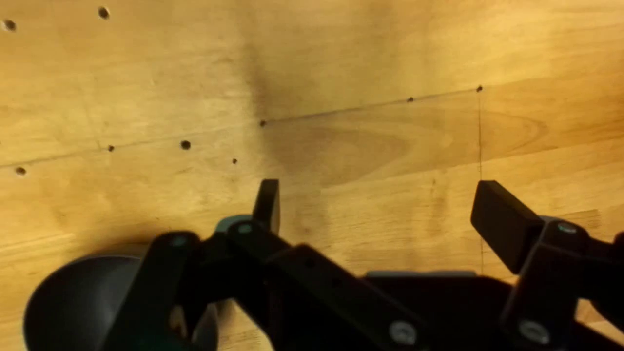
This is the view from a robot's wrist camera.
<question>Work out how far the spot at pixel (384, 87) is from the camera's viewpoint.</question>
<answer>35.6 cm</answer>
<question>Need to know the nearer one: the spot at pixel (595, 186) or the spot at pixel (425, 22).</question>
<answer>The spot at pixel (425, 22)</answer>
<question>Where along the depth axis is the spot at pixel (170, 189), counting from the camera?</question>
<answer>36.6 cm</answer>
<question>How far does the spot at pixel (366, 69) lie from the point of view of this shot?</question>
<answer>35.0 cm</answer>
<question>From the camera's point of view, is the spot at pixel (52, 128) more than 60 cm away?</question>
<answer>No</answer>
